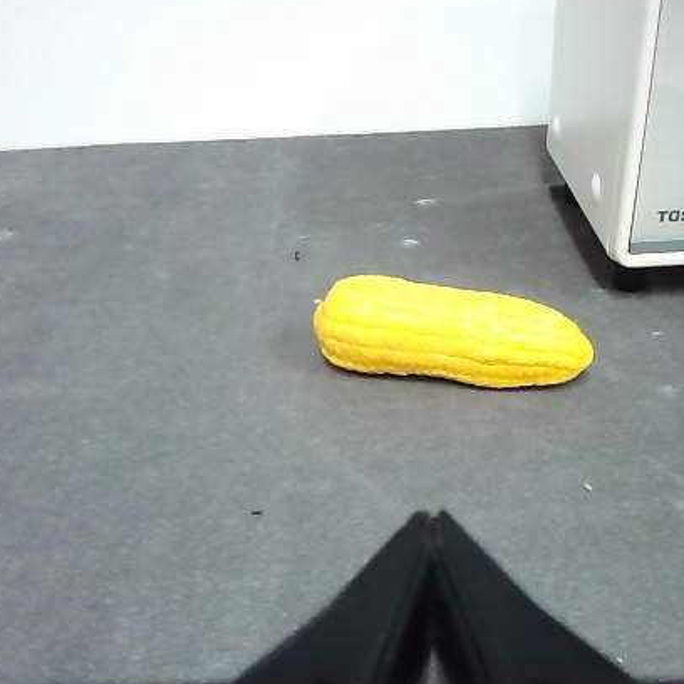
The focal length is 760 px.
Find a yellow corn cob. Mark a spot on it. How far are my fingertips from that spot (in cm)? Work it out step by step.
Where the fingertips would meet: at (436, 566), depth ~ 12.3 cm
Yellow corn cob: at (378, 324), depth ~ 35.5 cm
Forward = object depth - fingertip depth = 35.5 - 12.3 = 23.2 cm
Right of the fingertips ~ -2.5 cm
Down from the fingertips ~ -5.7 cm
Straight-line distance = sqrt(forward**2 + right**2 + down**2) = sqrt(23.2**2 + (-2.5)**2 + (-5.7)**2) = 24.0 cm
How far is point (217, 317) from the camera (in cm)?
43.2
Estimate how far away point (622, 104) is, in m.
0.385
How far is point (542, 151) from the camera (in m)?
0.662
